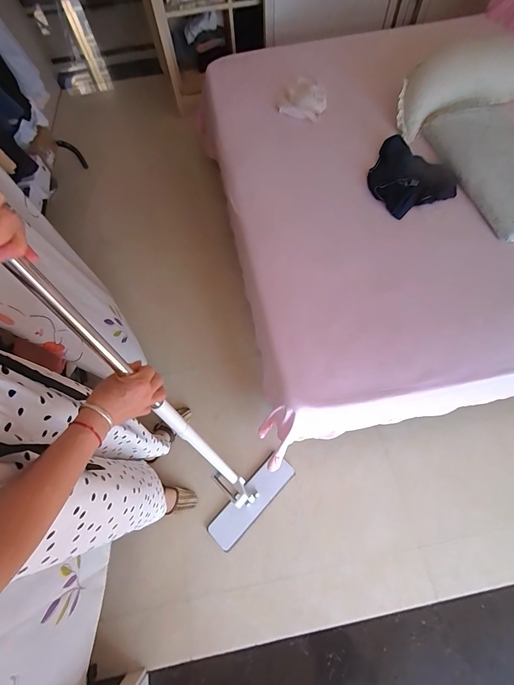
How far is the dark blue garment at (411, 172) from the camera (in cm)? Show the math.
Edge pixels: (380, 148), (455, 197)
Physical size ≈ 32.0 cm
Apparent size = √((455 - 380)² + (197 - 148)²) = 90 px
Focal length ≈ 300 px
Distance from the camera = focal length × physical size / apparent size = 300 × 32.0 / 90 = 106.7 cm
